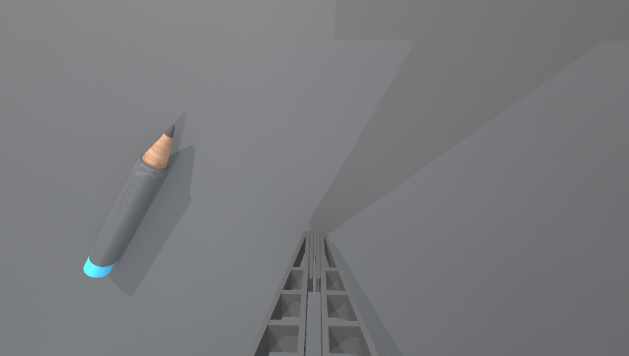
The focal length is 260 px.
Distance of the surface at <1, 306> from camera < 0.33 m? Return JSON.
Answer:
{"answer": true}
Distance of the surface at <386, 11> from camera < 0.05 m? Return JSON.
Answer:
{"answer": false}
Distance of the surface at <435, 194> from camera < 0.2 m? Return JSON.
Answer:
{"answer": true}
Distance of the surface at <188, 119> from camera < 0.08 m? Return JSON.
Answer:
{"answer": false}
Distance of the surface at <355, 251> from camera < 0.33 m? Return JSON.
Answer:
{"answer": true}
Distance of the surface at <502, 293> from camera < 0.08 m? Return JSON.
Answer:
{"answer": false}
